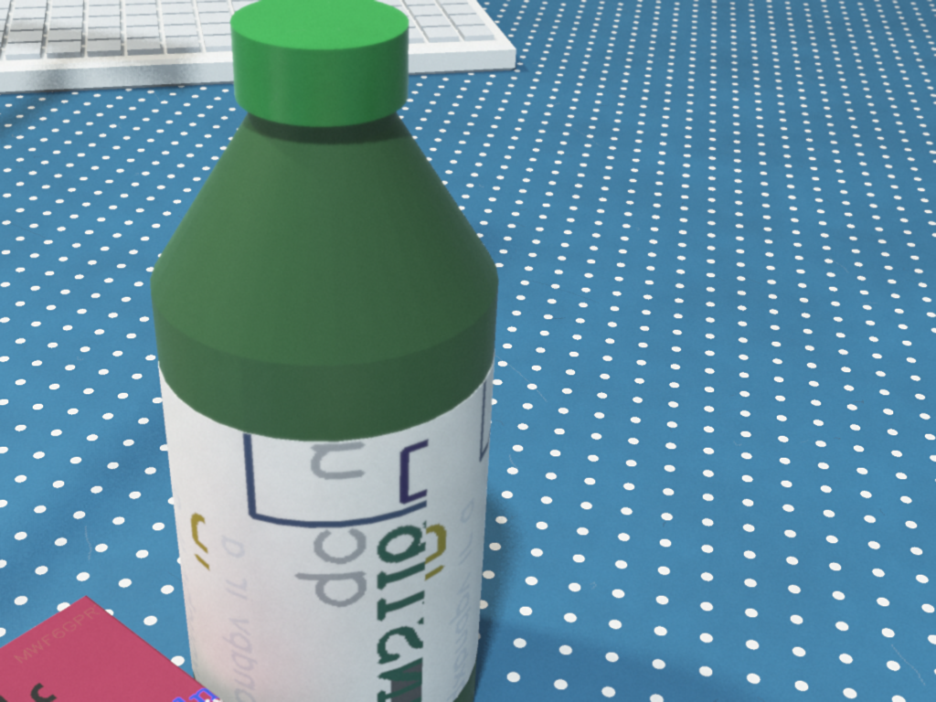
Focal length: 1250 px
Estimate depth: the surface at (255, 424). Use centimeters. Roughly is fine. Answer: 22
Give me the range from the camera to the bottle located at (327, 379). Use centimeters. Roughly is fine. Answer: 21
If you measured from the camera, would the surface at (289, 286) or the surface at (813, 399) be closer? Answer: surface at (289, 286)
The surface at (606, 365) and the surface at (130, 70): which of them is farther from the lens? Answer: surface at (130, 70)
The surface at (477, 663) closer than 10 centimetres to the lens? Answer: No.
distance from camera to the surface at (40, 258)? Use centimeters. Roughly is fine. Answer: 47
